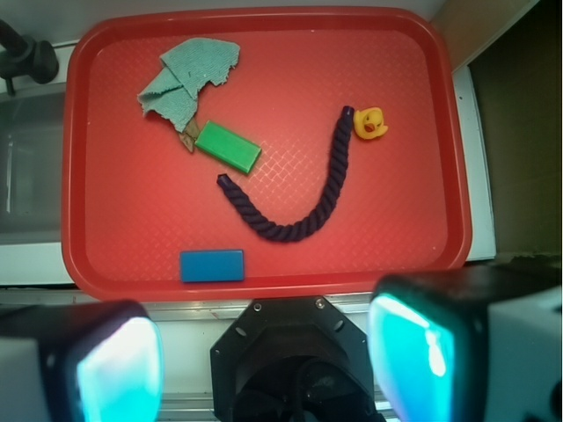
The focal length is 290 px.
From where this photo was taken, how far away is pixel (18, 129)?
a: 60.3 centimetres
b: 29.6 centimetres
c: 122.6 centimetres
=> b
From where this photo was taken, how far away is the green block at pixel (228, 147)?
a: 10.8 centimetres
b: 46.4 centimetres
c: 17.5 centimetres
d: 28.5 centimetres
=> d
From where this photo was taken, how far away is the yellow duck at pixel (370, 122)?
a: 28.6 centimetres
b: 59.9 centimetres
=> a
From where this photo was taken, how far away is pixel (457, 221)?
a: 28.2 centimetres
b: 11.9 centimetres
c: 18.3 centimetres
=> a
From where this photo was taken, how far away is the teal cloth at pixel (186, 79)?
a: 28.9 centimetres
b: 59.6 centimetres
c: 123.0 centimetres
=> a
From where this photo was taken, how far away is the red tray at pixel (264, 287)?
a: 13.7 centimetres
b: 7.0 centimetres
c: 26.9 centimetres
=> c
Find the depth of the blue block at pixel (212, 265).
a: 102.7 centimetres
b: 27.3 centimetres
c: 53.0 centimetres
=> b
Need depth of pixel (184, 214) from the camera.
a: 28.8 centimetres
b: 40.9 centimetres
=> a
